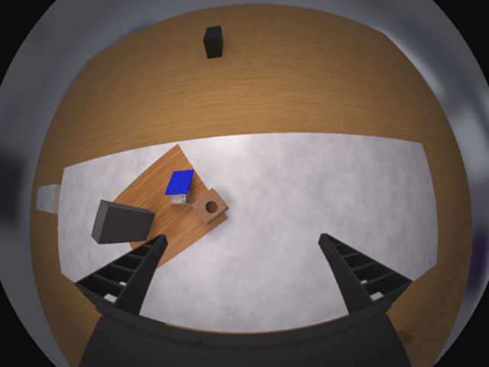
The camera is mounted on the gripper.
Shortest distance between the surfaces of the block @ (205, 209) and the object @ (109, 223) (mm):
120
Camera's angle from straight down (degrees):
14
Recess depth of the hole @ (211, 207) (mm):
22
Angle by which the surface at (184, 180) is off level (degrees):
30
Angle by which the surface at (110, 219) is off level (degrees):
90
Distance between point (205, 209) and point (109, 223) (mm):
211
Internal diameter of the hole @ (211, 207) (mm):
28
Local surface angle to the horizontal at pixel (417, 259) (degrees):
0
